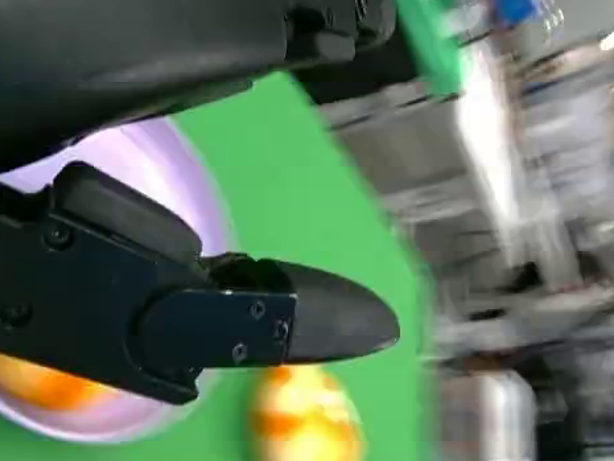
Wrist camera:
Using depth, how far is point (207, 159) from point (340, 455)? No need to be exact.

about 0.25 meters

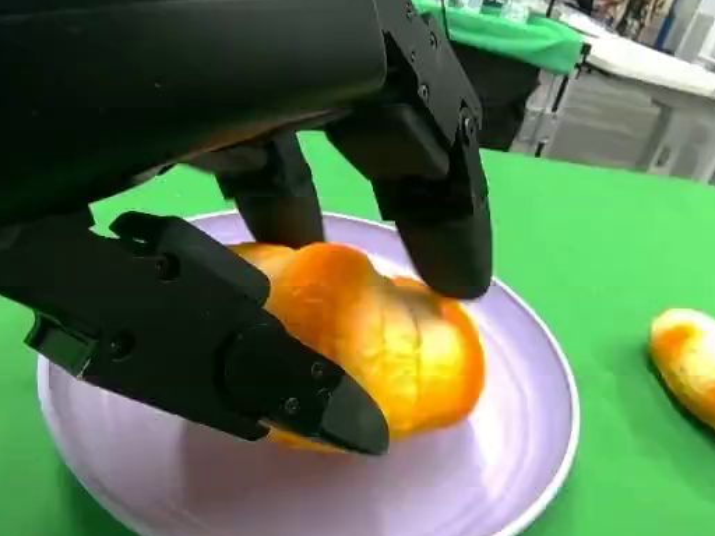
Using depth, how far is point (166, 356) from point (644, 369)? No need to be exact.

about 0.26 meters

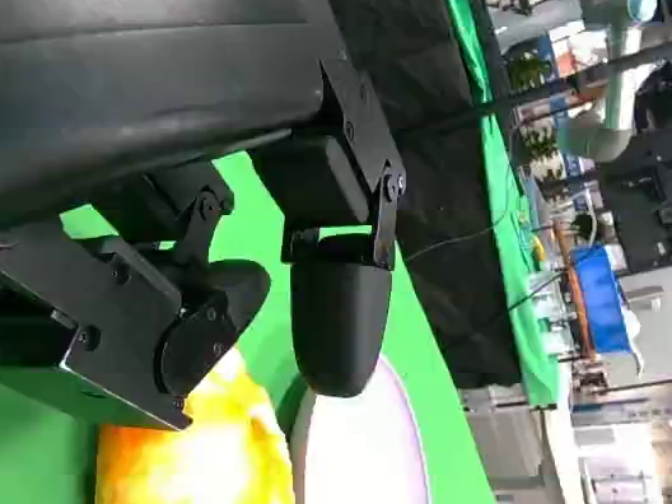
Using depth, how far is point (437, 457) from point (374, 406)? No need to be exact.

about 0.18 meters

